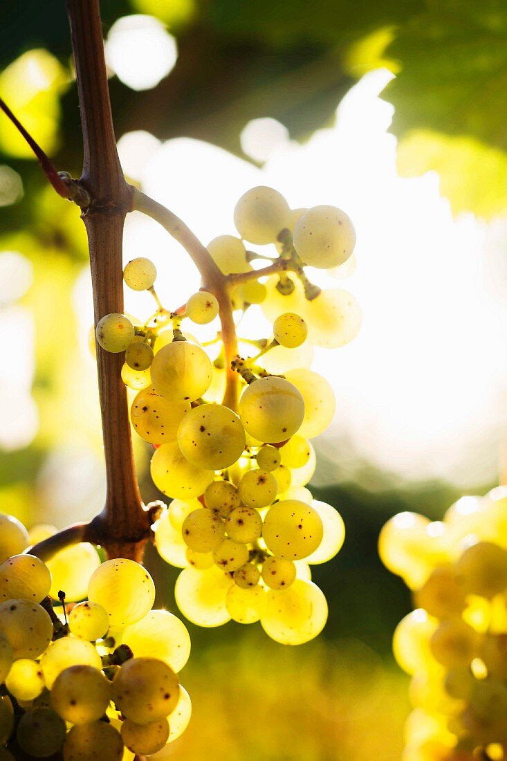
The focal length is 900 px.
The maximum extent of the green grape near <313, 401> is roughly 0.016m.
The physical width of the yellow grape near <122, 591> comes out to 0.014m.
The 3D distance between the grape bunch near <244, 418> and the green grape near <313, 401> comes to 0.033m.
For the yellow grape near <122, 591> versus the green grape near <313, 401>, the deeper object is the green grape.
